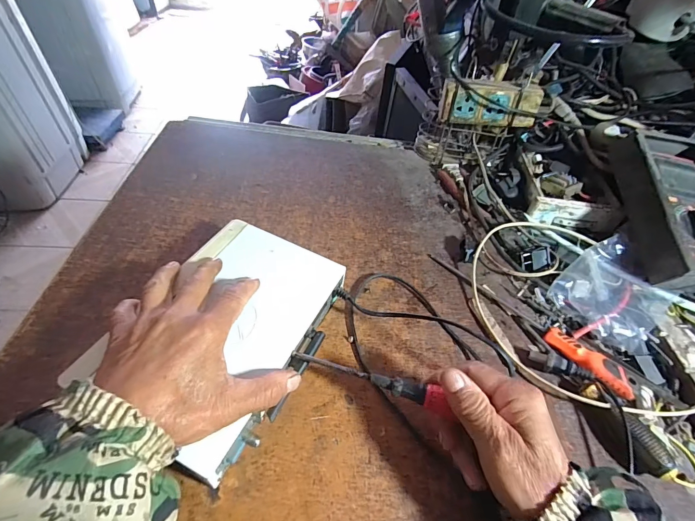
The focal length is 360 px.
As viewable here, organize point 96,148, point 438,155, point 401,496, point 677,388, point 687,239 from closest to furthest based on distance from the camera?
1. point 401,496
2. point 677,388
3. point 687,239
4. point 438,155
5. point 96,148

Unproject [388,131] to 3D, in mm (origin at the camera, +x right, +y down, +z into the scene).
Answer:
(133, -422, 1194)

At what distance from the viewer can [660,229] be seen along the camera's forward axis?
0.439 m

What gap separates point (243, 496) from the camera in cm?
27.7

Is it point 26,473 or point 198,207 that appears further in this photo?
point 198,207

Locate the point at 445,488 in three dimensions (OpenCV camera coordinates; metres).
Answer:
(0.080, 0.186, 0.297)

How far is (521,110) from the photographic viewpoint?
522 millimetres

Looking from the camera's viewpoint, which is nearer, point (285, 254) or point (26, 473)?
point (26, 473)

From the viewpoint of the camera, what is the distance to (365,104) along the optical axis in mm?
1626

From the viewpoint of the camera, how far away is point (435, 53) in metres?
0.555

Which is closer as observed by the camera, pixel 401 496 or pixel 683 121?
pixel 401 496

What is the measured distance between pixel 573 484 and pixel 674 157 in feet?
1.638

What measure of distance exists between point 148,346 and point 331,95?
178.9cm

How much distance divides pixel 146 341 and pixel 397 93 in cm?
106.3

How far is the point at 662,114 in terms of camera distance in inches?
24.89

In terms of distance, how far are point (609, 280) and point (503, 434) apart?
0.317 metres

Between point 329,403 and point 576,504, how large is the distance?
19.1 cm

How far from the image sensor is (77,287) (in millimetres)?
375

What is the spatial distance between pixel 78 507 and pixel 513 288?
44.3 cm

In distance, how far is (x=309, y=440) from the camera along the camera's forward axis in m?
0.308

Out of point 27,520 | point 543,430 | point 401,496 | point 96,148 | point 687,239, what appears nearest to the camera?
point 27,520

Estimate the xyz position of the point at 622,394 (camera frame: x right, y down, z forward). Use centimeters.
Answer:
(26.9, 13.2, 35.6)

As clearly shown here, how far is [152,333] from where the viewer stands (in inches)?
10.34
